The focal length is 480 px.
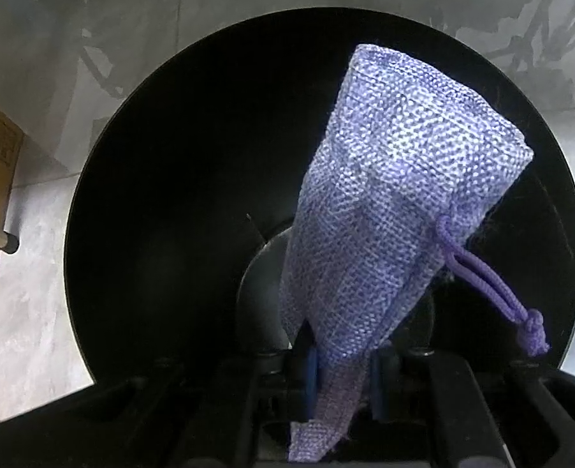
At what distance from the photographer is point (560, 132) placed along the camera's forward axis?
466mm

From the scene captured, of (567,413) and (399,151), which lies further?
(399,151)

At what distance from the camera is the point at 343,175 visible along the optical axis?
4.68 inches

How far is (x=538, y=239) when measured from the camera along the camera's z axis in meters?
0.189

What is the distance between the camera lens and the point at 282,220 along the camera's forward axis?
17.49 inches

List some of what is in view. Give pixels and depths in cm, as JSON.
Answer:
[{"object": "purple woven drawstring pouch", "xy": [400, 195], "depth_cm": 10.8}, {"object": "round black trash bin", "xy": [119, 195], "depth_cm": 22.3}]

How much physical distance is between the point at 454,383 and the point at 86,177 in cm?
17.4

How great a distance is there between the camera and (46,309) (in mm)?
481

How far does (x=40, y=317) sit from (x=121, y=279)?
32.8 centimetres

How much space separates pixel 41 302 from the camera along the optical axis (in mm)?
484

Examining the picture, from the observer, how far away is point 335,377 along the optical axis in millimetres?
125

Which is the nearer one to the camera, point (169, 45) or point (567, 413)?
point (567, 413)

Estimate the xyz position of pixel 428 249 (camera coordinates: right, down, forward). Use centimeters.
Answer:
(3.3, 0.4, 10.7)

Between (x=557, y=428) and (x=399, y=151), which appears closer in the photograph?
(x=557, y=428)

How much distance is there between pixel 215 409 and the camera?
0.255ft

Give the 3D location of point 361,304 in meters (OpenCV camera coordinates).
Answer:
(0.018, 0.018, 0.117)

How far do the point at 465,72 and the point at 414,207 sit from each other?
126mm
